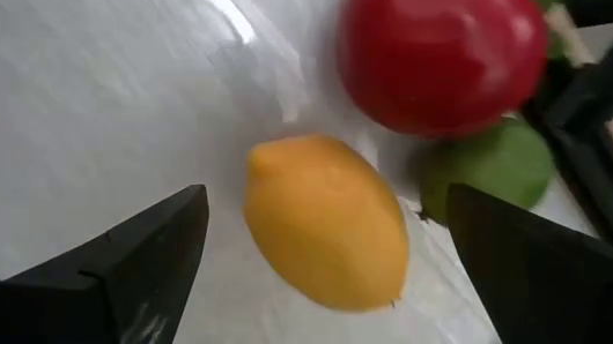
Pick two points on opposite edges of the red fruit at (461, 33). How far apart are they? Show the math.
True size ≈ 6.7 cm
Opposite edges: (338, 33), (546, 33)
Size in pixels = 546 - 338 = 208 px
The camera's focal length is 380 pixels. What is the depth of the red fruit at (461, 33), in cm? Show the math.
Depth = focal length * true size / size in pixels = 380 * 6.7 / 208 = 12.2 cm
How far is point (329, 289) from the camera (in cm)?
13.1
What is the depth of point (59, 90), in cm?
15.1
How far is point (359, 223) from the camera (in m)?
0.129
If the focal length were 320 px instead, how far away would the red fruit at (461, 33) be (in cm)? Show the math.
Depth = focal length * true size / size in pixels = 320 * 6.7 / 208 = 10.3 cm
